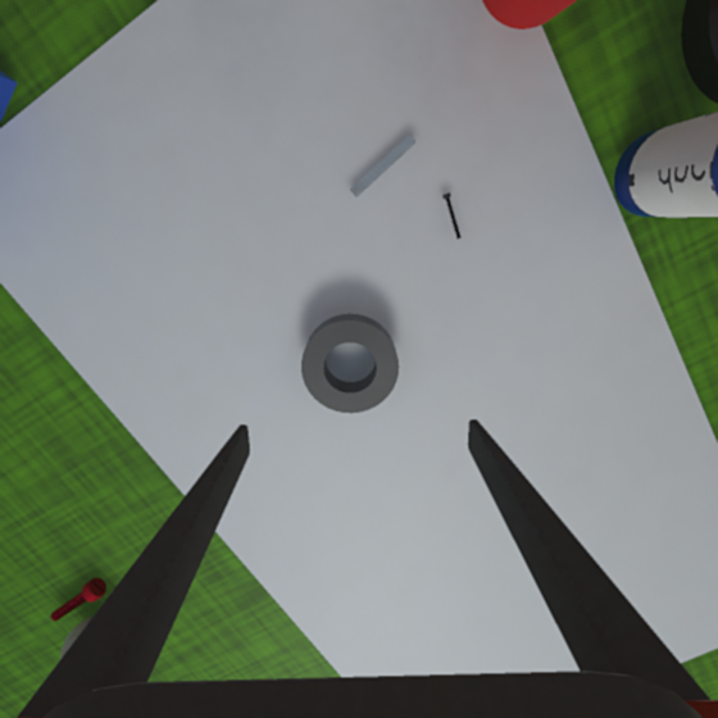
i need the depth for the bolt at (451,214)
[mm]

About 254 mm.

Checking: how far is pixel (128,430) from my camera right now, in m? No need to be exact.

About 0.30 m.

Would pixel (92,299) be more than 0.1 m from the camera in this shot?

Yes.

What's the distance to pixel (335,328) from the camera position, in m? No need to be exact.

About 0.26 m.

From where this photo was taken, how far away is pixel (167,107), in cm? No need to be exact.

About 24 cm.

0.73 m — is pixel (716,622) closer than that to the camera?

Yes.

